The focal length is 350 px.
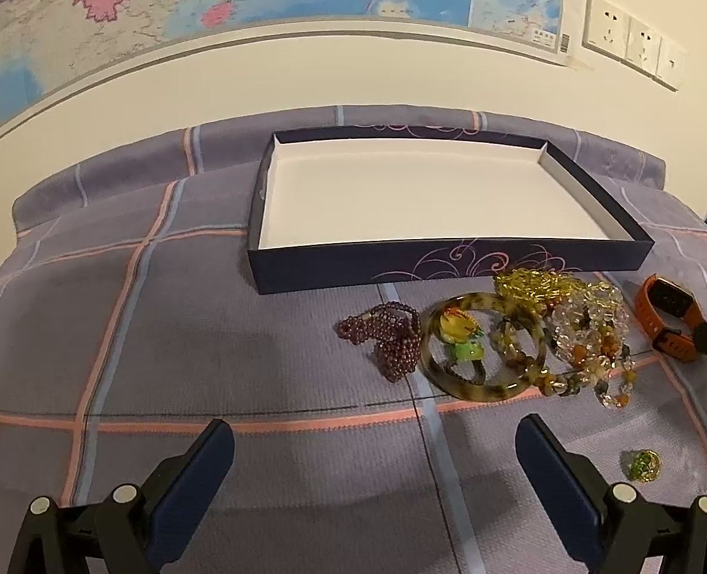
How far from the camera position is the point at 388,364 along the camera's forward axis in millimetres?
155

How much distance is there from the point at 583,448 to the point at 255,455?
146 mm

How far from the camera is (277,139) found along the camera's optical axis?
309mm

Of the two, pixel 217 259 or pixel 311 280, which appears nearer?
pixel 311 280

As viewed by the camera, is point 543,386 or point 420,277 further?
point 420,277

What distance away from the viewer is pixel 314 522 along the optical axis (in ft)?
0.346

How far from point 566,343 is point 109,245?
336 mm

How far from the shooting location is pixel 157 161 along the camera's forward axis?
1.129 feet

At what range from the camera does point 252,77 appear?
0.333 meters

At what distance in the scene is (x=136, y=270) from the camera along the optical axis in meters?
0.213

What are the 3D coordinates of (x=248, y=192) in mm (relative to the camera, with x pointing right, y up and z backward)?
(-92, 84, -290)

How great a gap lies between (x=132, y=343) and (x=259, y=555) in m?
0.133

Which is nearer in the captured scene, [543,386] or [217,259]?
[543,386]

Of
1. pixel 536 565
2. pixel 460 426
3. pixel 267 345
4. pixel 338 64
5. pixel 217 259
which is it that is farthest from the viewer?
pixel 338 64

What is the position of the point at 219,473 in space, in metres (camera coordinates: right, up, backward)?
(-0.043, -0.057, -0.091)

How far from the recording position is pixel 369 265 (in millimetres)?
190

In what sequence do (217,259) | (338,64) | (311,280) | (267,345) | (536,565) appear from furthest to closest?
(338,64)
(217,259)
(311,280)
(267,345)
(536,565)

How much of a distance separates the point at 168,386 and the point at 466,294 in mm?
165

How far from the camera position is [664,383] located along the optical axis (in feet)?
0.459

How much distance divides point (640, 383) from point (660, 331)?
0.045 m

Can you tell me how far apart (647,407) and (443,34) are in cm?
41.3

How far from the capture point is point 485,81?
1.188 ft

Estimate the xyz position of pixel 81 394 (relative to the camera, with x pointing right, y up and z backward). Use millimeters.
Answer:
(-149, -52, -139)
